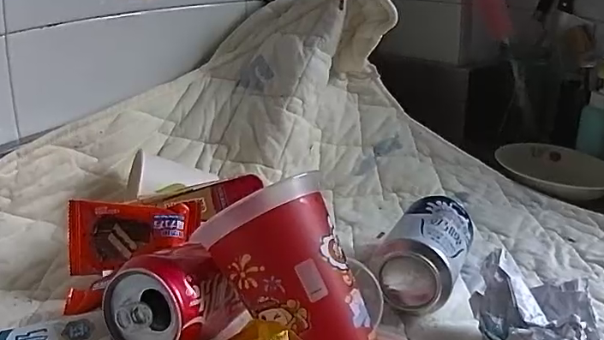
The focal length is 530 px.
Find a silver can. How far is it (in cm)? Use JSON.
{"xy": [424, 251], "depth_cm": 37.7}
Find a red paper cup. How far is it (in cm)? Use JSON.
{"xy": [298, 278], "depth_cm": 29.2}
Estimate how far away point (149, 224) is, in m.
0.405
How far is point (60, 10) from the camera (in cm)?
44.7
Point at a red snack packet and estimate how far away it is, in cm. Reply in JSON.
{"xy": [117, 235], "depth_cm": 40.2}
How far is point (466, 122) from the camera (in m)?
0.847
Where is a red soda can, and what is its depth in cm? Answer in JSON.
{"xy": [157, 298], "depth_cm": 28.9}
